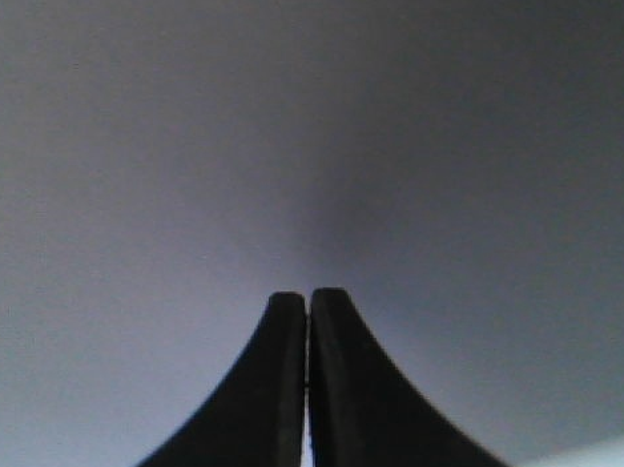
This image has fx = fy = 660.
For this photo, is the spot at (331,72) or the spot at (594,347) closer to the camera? the spot at (331,72)
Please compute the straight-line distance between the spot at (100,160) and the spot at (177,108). 2.0 centimetres
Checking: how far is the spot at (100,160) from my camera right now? 13.0 centimetres
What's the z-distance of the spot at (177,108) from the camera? 12.3 centimetres
